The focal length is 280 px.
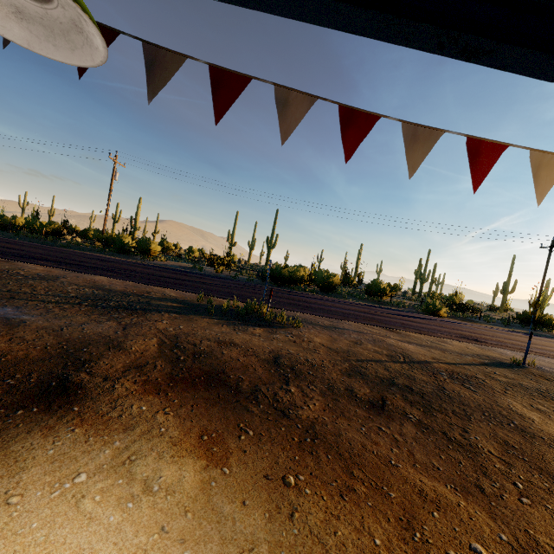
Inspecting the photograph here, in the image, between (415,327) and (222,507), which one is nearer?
(222,507)

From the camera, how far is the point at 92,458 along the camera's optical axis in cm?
238

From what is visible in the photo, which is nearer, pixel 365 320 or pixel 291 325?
pixel 291 325

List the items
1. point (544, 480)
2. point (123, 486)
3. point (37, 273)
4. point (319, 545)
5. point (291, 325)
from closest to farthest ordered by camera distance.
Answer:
point (319, 545)
point (123, 486)
point (544, 480)
point (291, 325)
point (37, 273)

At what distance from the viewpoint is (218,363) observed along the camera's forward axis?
4734 mm

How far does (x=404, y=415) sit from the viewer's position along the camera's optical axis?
14.0 feet

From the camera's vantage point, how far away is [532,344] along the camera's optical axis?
44.9 ft

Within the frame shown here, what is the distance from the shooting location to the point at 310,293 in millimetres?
19641

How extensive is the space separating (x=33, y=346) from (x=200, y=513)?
3763 millimetres

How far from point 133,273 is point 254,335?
28.2ft

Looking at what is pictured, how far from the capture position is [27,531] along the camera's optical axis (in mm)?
1765

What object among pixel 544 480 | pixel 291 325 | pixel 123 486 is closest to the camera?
pixel 123 486

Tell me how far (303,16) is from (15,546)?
415cm

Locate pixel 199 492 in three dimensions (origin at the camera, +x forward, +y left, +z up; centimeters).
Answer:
(228, 64, -177)

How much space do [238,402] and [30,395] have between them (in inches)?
90.9

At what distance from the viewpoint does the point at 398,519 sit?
2.42 meters

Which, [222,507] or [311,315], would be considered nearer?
[222,507]

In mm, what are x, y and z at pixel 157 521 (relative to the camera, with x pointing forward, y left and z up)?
(1994, 857, -1760)

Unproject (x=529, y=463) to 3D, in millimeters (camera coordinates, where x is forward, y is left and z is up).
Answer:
(3643, -3318, -2453)

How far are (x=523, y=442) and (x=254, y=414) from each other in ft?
13.3

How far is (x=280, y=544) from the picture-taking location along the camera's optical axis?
6.56 feet

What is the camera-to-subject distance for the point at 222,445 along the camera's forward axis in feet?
9.32

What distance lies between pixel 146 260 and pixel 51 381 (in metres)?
19.6
